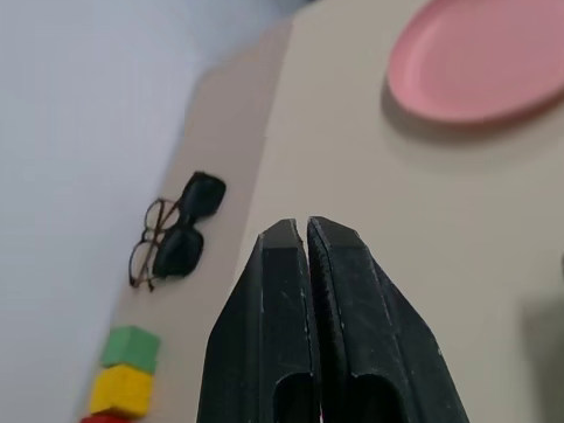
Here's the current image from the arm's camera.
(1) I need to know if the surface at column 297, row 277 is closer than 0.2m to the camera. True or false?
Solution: true
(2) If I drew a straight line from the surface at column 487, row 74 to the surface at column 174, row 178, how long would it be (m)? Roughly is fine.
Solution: roughly 0.42m
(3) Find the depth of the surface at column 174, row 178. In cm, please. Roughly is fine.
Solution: roughly 65cm
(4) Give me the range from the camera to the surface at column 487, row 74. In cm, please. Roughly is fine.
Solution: roughly 38cm
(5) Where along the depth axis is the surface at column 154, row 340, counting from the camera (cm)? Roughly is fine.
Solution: roughly 47cm
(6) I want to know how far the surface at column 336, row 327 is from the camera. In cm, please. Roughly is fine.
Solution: roughly 7cm
